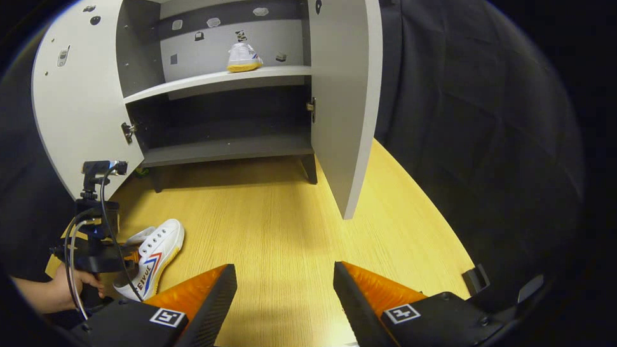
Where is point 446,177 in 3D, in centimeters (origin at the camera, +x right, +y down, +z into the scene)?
(65.2, 1.7, 78.6)

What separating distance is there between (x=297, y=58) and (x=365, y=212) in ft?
1.876

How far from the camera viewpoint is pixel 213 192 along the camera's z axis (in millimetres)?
513

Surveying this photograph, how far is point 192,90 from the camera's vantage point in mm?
585

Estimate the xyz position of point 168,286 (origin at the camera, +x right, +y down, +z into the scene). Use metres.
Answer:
(-0.258, 0.248, 0.258)

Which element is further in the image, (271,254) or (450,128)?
(450,128)

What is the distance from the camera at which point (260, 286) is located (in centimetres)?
29.6

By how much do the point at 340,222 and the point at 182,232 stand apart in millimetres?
348

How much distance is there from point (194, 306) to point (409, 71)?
3.841 ft

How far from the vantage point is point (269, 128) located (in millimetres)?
587

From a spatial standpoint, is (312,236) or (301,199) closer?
(312,236)

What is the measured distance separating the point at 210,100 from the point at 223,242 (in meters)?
0.564

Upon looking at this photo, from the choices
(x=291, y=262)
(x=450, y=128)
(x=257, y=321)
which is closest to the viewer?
(x=257, y=321)

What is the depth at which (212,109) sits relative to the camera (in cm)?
65.2

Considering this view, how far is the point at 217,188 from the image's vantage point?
527 millimetres

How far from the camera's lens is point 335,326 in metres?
0.233

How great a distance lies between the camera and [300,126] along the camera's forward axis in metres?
0.603

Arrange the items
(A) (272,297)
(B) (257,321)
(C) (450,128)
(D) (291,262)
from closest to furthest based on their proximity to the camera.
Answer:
(B) (257,321) → (A) (272,297) → (D) (291,262) → (C) (450,128)

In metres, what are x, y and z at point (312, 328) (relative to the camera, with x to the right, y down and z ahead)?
(0.018, 0.277, 0.231)

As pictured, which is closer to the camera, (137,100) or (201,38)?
(137,100)

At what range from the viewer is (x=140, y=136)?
0.399 metres

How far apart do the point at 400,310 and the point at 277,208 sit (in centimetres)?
42.5

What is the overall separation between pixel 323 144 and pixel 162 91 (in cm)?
37.5
